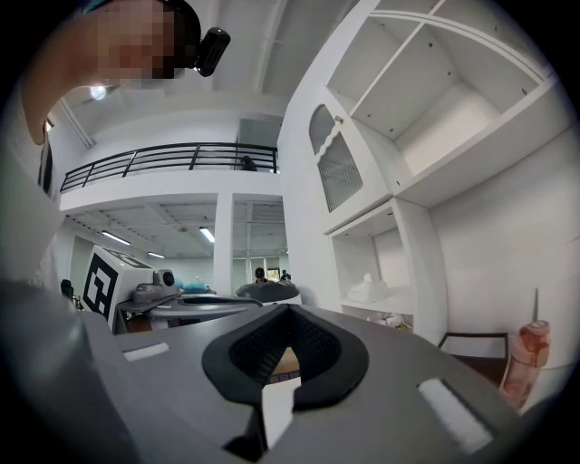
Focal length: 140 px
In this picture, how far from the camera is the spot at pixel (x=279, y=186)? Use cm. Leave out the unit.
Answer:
215.8
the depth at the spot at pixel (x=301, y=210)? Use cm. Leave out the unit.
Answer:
141.2
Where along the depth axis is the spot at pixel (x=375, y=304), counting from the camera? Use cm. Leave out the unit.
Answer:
30.8
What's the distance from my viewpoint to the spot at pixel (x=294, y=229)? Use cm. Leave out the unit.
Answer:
163.0
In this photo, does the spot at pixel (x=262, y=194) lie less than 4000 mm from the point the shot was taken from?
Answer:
Yes
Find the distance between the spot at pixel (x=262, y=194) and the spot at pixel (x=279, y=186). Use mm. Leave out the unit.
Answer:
330
